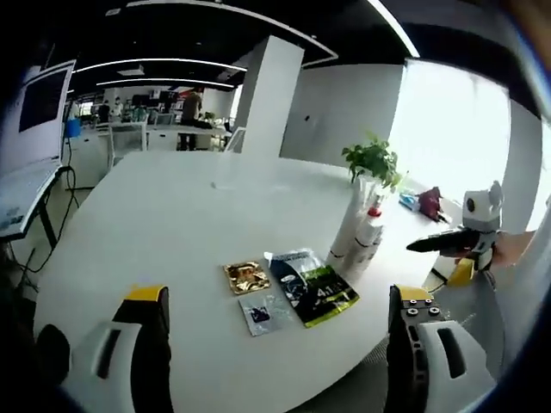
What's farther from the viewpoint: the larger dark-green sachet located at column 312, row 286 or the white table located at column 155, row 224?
the white table

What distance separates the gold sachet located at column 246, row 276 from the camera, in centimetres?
approx. 28.0 cm

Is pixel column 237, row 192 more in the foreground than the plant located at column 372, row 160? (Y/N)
Y

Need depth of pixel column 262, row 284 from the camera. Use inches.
approx. 10.7 in

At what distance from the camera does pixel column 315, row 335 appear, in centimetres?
approx. 20.0 cm

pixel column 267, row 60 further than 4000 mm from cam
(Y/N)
N

